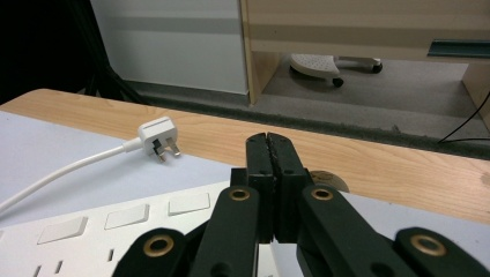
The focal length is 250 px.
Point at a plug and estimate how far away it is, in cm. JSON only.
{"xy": [157, 132], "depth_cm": 24.1}
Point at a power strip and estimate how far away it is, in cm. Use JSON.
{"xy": [72, 245], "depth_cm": 16.3}
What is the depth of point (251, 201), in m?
0.070
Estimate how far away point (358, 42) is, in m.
1.065
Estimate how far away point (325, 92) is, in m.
1.531
